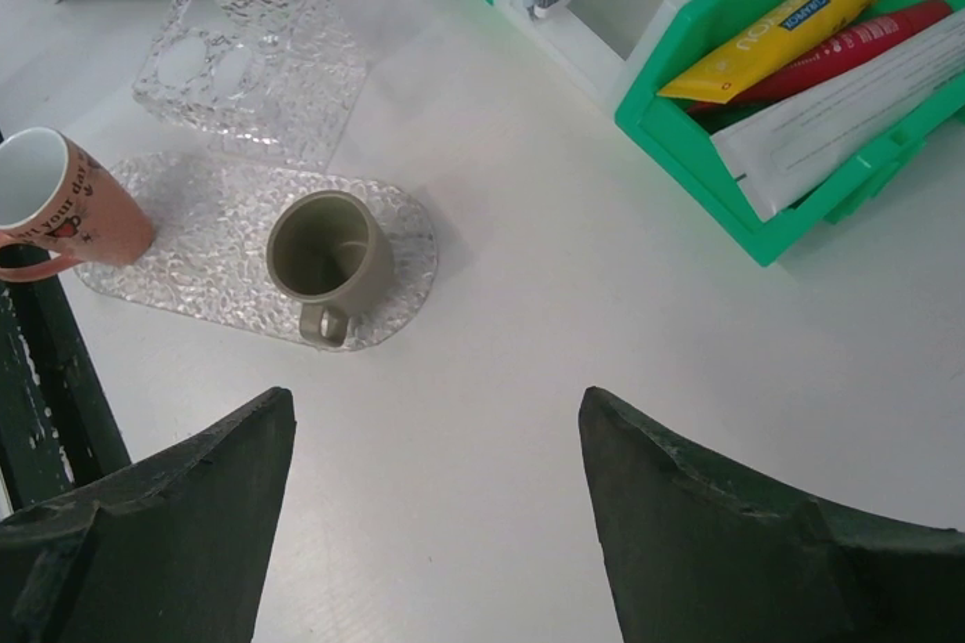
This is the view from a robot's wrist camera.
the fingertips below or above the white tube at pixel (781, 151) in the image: below
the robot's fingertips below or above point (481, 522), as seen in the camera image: above
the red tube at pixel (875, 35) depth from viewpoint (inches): 12.4
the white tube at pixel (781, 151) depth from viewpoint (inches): 11.2
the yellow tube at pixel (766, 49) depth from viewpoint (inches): 11.6
